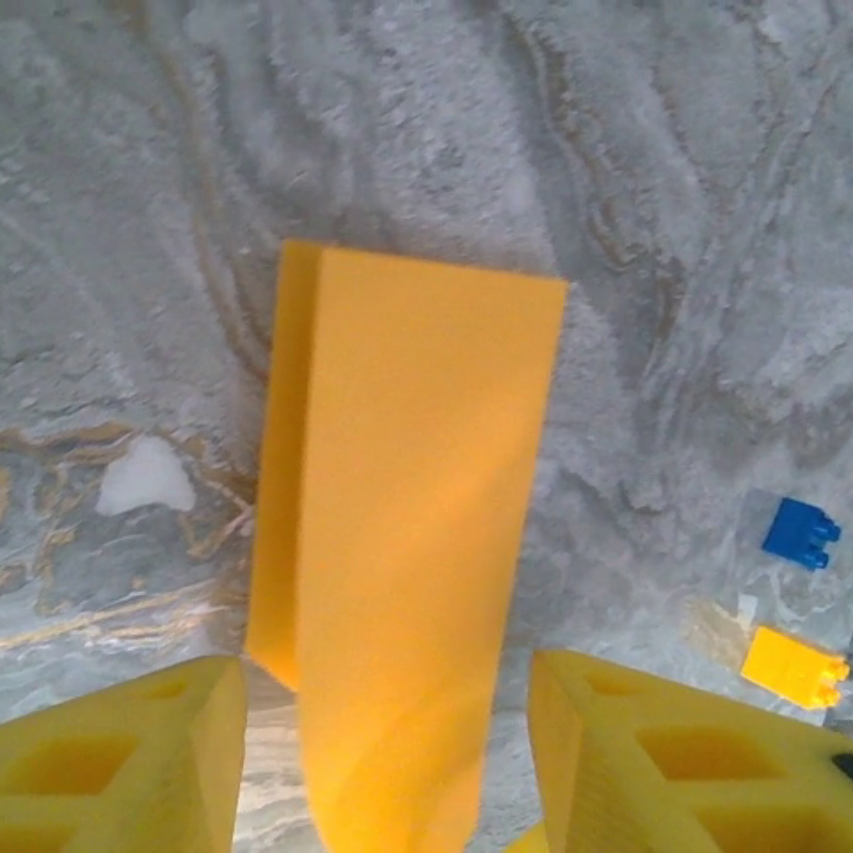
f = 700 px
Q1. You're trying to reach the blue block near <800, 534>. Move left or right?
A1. Right

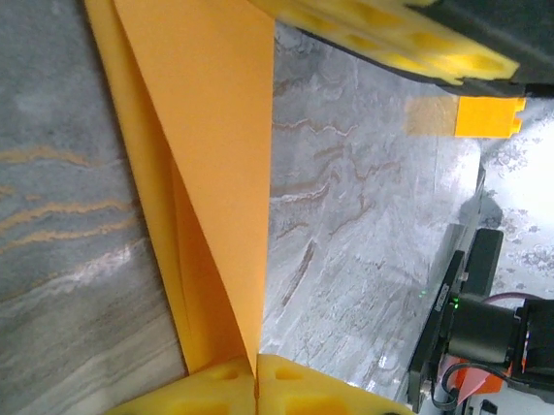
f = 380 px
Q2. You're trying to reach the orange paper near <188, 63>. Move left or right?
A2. Left

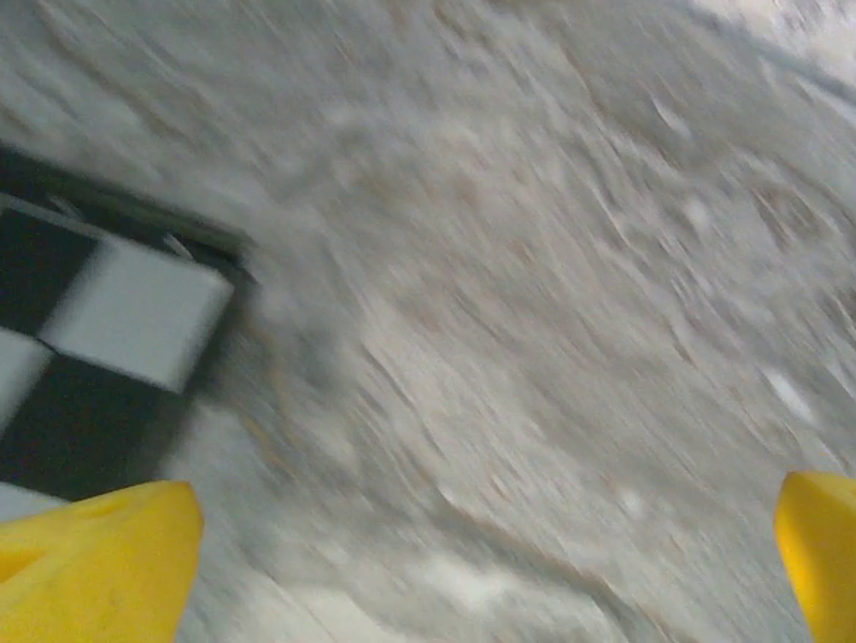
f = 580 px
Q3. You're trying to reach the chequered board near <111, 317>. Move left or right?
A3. Left

